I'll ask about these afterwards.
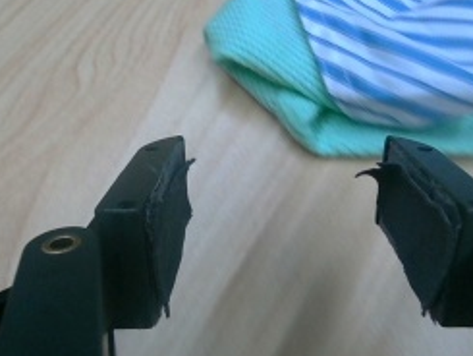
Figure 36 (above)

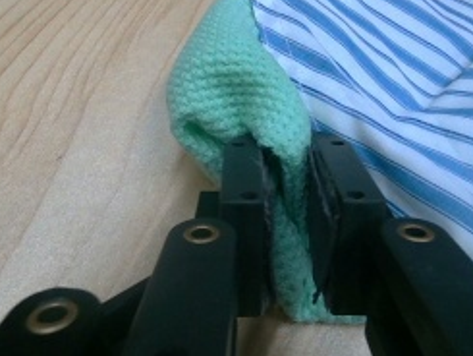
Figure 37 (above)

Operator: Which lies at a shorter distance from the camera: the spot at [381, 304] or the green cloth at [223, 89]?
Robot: spot at [381, 304]
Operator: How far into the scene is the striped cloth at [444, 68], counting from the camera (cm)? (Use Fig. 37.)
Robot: 11.0
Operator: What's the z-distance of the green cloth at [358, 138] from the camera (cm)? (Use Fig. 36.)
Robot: 14.3
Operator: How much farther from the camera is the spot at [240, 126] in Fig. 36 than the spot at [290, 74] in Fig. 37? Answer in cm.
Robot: 5.3
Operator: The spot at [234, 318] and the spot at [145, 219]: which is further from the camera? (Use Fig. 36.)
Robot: spot at [234, 318]
